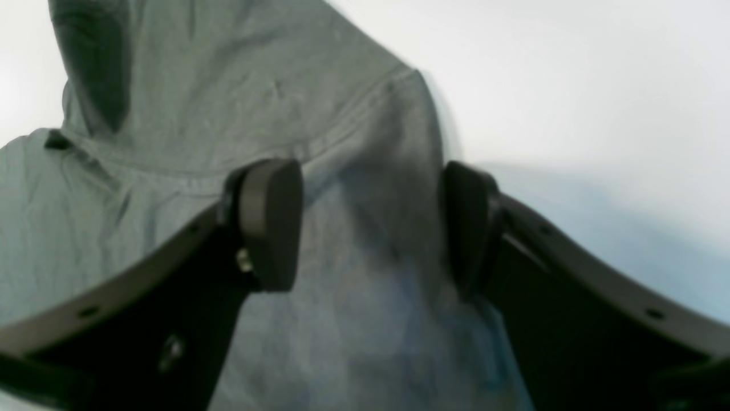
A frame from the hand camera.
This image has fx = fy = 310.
- Camera distance of the point at (4, 72) (m)? Return JSON.
- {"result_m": 0.176}
- Camera distance of the point at (728, 190) (m)? Return JSON.
- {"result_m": 0.096}
- what is distance between the point at (728, 190) and the point at (4, 72)
(in m) Return JSON.
- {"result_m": 0.340}
